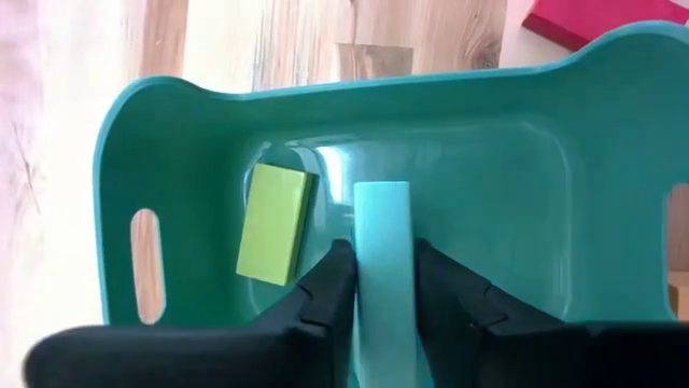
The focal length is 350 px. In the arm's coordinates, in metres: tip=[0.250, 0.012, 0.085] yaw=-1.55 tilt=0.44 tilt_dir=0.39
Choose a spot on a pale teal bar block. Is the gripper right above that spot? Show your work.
Pale teal bar block: pixel (383, 233)
Where the gripper would land: (379, 258)
Offset right in the image ≈ 0.002 m
Offset up in the image ≈ 0.008 m
Image right, in the arm's axes = (cos(yaw), sin(yaw)) = (cos(-1.55), sin(-1.55)) = (0.021, -1.000)
Image up, in the arm's axes = (-sin(yaw), cos(yaw)) = (1.000, 0.021)
Move = offset right * image right + offset up * image up = 0.002 * (0.021, -1.000) + 0.008 * (1.000, 0.021) = (0.008, -0.002) m
New position = tip + move = (0.250, 0.012) + (0.008, -0.002) = (0.258, 0.010) m
Length of the move = sqrt(0.008^2 + (-0.002)^2) = 0.008 m
Lined up (within 0.02 m)? 0.008 < 0.02, so yes
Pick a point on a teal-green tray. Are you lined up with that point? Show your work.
Teal-green tray: pixel (322, 92)
Where the gripper would land: (379, 258)
Offset right in the image ≈ -0.024 m
Offset up in the image ≈ 0.063 m
Image right, in the arm's axes = (cos(yaw), sin(yaw)) = (cos(-1.55), sin(-1.55)) = (0.021, -1.000)
Image up, in the arm's axes = (-sin(yaw), cos(yaw)) = (1.000, 0.021)
Move = offset right * image right + offset up * image up = -0.024 * (0.021, -1.000) + 0.063 * (1.000, 0.021) = (0.062, 0.025) m
New position = tip + move = (0.250, 0.012) + (0.062, 0.025) = (0.312, 0.037) m
Length of the move = sqrt(0.062^2 + 0.025^2) = 0.067 m
Lined up (within 0.02 m)? 0.067 >= 0.02, so no
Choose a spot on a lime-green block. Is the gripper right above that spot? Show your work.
Lime-green block: pixel (273, 224)
Where the gripper would land: (379, 258)
Offset right in the image ≈ -0.059 m
Offset up in the image ≈ 0.009 m
Image right, in the arm's axes = (cos(yaw), sin(yaw)) = (cos(-1.55), sin(-1.55)) = (0.021, -1.000)
Image up, in the arm's axes = (-sin(yaw), cos(yaw)) = (1.000, 0.021)
Move = offset right * image right + offset up * image up = -0.059 * (0.021, -1.000) + 0.009 * (1.000, 0.021) = (0.008, 0.059) m
New position = tip + move = (0.250, 0.012) + (0.008, 0.059) = (0.258, 0.071) m
Length of the move = sqrt(0.008^2 + 0.059^2) = 0.060 m
Lined up (within 0.02 m)? 0.060 >= 0.02, so no
